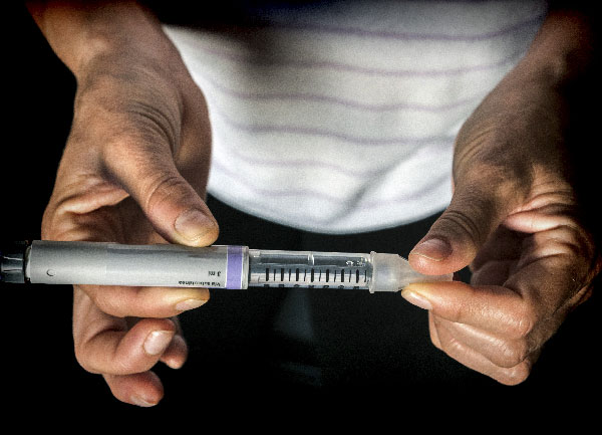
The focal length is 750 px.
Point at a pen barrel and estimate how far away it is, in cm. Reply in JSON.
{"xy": [137, 264], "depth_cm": 28.0}
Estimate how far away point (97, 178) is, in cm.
30.2
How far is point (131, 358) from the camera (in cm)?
29.3
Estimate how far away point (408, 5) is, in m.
0.309
